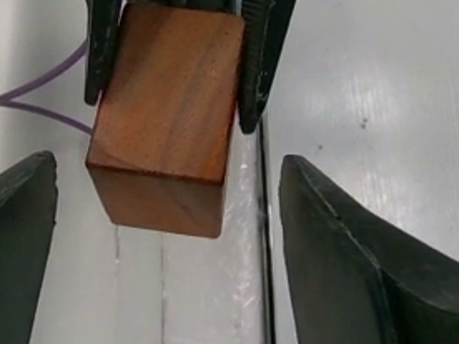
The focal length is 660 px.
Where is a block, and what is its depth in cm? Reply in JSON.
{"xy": [167, 110], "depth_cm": 14.1}
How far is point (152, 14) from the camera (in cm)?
15.2
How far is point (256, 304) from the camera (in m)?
0.515
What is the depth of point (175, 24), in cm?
15.0
